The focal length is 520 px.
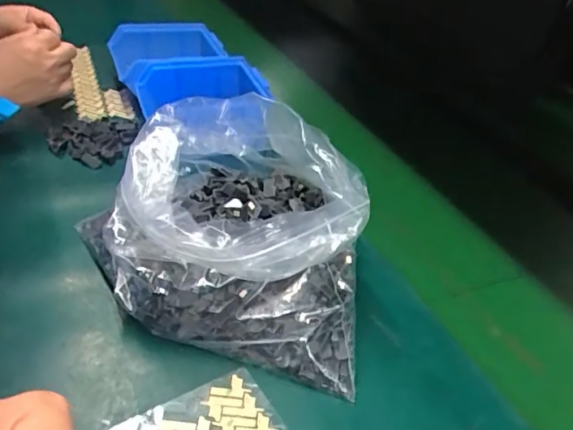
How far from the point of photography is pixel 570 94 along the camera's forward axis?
85.8 centimetres

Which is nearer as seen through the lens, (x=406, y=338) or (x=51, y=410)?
(x=51, y=410)

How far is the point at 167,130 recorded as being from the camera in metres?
0.402

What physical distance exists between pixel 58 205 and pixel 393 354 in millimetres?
322

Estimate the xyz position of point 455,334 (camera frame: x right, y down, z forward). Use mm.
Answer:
(133, 94, 410)

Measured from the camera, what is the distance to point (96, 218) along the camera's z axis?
455 mm

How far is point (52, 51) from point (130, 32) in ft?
0.530

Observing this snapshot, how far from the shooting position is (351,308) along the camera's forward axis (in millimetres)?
393

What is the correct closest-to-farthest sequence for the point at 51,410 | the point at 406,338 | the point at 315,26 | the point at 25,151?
the point at 51,410, the point at 406,338, the point at 25,151, the point at 315,26

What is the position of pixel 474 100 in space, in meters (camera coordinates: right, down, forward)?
(0.302, -0.185, 0.842)

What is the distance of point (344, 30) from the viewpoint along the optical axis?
3.262ft

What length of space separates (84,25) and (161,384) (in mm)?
924

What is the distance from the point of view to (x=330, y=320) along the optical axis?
37.5 cm

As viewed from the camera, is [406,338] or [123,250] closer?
[123,250]

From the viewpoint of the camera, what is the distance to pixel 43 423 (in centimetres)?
18.7

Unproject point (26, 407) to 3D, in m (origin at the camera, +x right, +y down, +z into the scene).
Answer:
(-0.095, 0.070, 0.190)

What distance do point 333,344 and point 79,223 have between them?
0.244m

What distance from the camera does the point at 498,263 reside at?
0.500 m

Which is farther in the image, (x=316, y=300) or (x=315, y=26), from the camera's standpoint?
(x=315, y=26)

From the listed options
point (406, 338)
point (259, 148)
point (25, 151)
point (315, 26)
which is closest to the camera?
point (406, 338)

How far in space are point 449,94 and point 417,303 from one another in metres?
0.532

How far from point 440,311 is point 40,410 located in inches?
12.68

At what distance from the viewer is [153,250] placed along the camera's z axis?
0.357m
